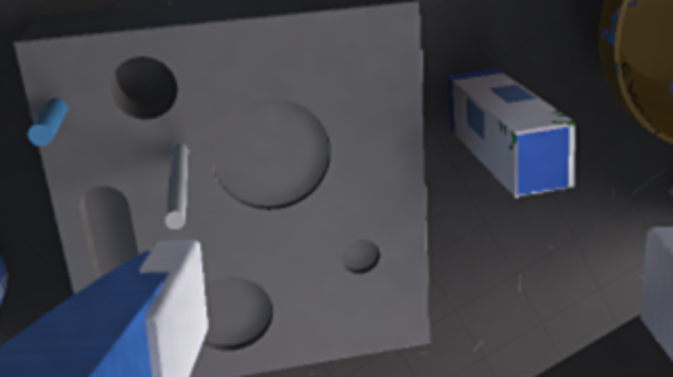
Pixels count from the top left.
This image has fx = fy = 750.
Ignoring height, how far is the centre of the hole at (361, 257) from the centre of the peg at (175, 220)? 3.2 inches
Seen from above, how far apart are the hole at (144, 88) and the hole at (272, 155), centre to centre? 2.0 inches
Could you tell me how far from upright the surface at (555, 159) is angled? 90 degrees
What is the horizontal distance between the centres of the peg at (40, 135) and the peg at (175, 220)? 1.7 inches
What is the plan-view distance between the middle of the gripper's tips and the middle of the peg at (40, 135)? 3.4 inches
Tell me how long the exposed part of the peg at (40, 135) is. 1.1 inches
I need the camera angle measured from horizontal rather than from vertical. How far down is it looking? 65 degrees
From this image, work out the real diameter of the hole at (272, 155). 1.7 inches
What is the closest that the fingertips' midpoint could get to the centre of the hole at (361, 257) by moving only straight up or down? 3.0 inches
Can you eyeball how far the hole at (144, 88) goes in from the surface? 0.7 inches
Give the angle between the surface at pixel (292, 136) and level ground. 0 degrees
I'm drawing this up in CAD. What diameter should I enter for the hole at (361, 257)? 0.6 inches
